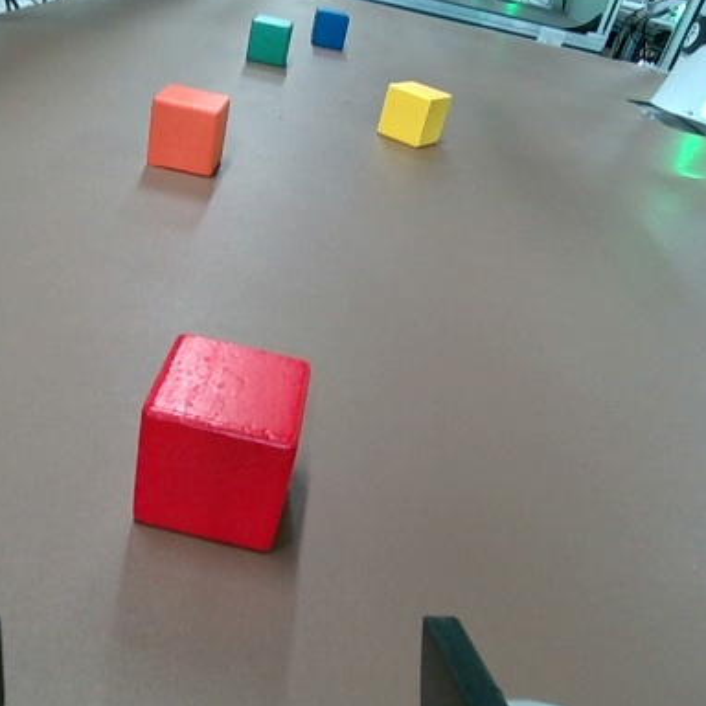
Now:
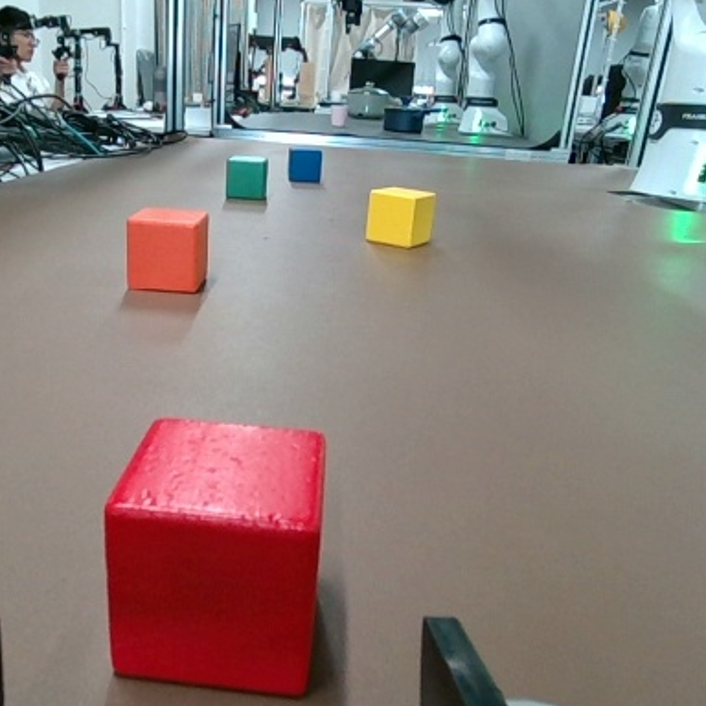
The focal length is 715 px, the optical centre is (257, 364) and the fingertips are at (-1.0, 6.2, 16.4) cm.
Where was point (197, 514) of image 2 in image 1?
[209, 422]
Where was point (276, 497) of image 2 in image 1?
[268, 415]
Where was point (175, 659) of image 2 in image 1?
[180, 517]
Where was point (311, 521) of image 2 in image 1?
[292, 439]
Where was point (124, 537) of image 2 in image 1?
[153, 433]
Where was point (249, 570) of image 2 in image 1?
[242, 467]
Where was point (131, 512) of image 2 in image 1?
[160, 414]
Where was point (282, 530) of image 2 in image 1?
[270, 444]
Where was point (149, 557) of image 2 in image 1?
[170, 448]
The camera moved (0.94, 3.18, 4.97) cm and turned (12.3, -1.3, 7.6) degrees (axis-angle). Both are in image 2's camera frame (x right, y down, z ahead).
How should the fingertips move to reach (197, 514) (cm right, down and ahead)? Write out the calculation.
In image 1: (209, 422)
Lens distortion: small
Without the rotation = (209, 422) rotated by (-12.3, 1.3, -7.6) degrees = (242, 586)
Disparity in y = 586 - 514 = 72 px
Pixels from centre = 586 - 364 = 222 px
Depth = (focal length × move down - pixels from centre × move ahead) / disparity = (715 × 3.18 - 222 × 4.97) / 72 = (2273.7 - 1103.34) / 72 = 1170.36 / 72 = 16.3 cm
Right of the camera = (x - centre x) × depth / focal length = (197 - 257) × 16.3 / 715 = -1.4 cm
Down from the camera = (y - centre y) × depth / focal length = (514 - 364) × 16.3 / 715 = 3.4 cm
From the fingertips = (right, down, depth) - fingertips = (-1.4, 3.4, 16.3) - (-1.0, 6.2, 16.4) = (-0.4, -2.8, -0.1) cm
If I closed now, would that point be between the fingertips? no
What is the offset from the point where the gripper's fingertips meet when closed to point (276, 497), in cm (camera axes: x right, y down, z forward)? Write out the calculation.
In image 1: (268, 415)
Lens distortion: small
Without the rotation = (268, 415) rotated by (-12.3, 1.3, -7.6) degrees = (302, 571)
Disparity in y = 571 - 497 = 74 px
Pixels from centre = 571 - 364 = 207 px
Depth = (focal length × move down - pixels from centre × move ahead) / disparity = (715 × 3.18 - 207 × 4.97) / 74 = (2273.7 - 1028.79) / 74 = 1244.91 / 74 = 16.8 cm
Right of the camera = (x - centre x) × depth / focal length = (276 - 257) × 16.8 / 715 = 0.4 cm
Down from the camera = (y - centre y) × depth / focal length = (497 - 364) × 16.8 / 715 = 3.1 cm
From the fingertips = (right, down, depth) - fingertips = (0.4, 3.1, 16.8) - (-1.0, 6.2, 16.4) = (1.4, -3.1, 0.4) cm
If I closed now, would that point be between the fingertips? no
